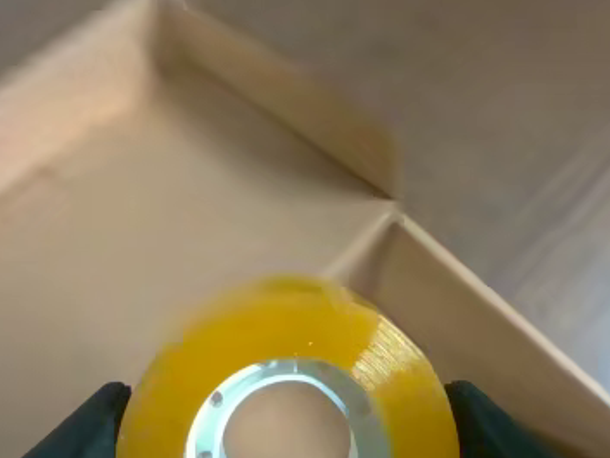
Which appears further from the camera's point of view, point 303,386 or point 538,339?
point 538,339

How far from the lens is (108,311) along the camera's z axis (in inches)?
7.84

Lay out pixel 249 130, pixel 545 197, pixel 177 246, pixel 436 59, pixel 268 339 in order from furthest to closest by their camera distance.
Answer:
pixel 436 59 > pixel 545 197 > pixel 249 130 > pixel 177 246 > pixel 268 339

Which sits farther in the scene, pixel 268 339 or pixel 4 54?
pixel 4 54

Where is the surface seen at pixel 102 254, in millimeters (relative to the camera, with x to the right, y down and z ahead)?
(-77, 10, 213)

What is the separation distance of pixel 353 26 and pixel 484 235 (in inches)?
6.14

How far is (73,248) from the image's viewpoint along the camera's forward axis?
217 mm

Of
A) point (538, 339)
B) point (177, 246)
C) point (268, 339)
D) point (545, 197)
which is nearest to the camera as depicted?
point (268, 339)

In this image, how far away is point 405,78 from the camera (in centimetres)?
33.8

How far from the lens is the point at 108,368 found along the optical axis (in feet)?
0.615

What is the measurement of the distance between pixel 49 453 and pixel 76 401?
12.6 cm

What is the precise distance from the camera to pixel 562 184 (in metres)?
0.312

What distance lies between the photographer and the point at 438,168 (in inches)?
12.47

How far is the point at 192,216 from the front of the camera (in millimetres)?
214

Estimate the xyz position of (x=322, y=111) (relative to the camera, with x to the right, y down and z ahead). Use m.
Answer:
(0.006, -0.043, 0.202)

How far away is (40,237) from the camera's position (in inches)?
8.76

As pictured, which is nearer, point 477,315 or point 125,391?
point 125,391

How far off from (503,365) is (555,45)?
0.738ft

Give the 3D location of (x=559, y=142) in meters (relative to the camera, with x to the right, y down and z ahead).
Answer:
(0.145, -0.050, 0.321)

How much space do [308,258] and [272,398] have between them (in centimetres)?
10.8

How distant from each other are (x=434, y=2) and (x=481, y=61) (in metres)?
0.053

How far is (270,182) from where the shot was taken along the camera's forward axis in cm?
21.5

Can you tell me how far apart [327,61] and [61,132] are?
0.168m
